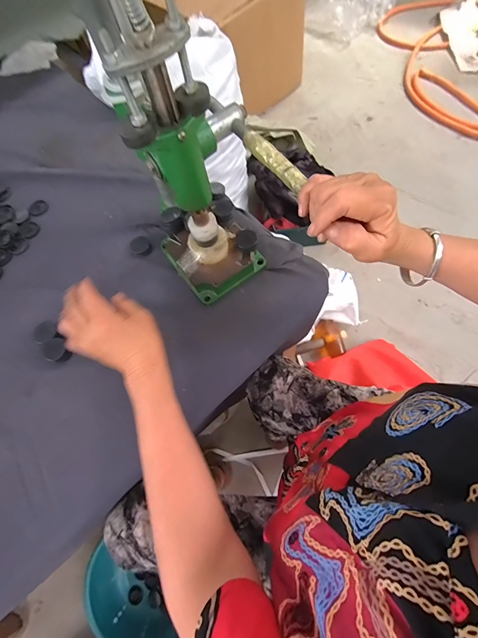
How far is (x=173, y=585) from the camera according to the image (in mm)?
265

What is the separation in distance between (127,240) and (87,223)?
8.9 cm

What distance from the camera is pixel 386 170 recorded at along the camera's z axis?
1143 millimetres

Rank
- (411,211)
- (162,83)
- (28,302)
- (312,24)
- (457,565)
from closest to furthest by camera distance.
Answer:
(457,565) < (162,83) < (28,302) < (411,211) < (312,24)

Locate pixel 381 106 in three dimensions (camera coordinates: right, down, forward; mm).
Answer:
(596, -886, 1287)

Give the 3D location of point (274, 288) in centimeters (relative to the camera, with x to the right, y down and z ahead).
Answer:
(5.4, -4.6, 47.1)

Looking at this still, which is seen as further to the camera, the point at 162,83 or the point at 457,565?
the point at 162,83

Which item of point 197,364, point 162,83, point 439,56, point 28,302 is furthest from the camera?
point 439,56

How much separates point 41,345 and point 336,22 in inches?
78.69

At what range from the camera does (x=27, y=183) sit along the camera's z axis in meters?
0.60

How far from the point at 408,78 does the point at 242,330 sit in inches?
61.53

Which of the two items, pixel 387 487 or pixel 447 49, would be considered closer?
pixel 387 487

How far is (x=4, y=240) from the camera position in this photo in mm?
548

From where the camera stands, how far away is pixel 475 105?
124.9cm

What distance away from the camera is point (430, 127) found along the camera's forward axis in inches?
47.59

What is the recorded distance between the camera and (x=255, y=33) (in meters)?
1.03

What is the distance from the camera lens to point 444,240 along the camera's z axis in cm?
30.8

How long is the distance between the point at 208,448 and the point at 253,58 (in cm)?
132.9

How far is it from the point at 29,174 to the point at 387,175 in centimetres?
113.2

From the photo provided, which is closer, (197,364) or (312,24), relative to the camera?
(197,364)

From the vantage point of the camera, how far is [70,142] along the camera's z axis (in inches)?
24.26

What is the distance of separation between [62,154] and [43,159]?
0.149ft

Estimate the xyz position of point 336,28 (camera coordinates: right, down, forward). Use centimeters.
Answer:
(47.5, -141.8, 150.1)
